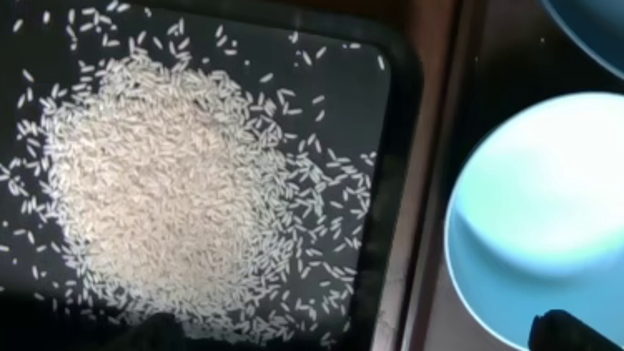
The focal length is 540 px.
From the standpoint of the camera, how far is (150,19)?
0.260 meters

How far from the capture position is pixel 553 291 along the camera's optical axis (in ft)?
0.877

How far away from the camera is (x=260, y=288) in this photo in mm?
288

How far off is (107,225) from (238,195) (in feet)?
0.224

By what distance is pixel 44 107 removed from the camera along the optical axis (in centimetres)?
27.2

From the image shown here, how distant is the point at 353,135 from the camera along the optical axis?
10.49 inches

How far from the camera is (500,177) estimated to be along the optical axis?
263 mm

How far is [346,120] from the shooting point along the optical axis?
0.265 meters

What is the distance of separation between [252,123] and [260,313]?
101 millimetres

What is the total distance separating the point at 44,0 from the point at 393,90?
0.171m

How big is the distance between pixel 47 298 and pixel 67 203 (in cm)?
5.4

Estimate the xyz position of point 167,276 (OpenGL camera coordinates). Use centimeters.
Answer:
(-7.4, -5.2, -28.8)

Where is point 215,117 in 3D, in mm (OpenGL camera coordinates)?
(-47, 29, -268)

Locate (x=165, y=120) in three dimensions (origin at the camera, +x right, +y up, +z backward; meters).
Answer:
(-0.071, 0.027, -0.268)

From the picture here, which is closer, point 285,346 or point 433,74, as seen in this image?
point 433,74

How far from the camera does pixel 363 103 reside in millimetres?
263

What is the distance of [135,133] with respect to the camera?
27.0 cm

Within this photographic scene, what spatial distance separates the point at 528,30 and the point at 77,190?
0.235m

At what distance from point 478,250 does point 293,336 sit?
0.108 metres

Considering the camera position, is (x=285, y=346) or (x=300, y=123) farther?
(x=285, y=346)

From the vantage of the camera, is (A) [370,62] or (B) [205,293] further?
(B) [205,293]
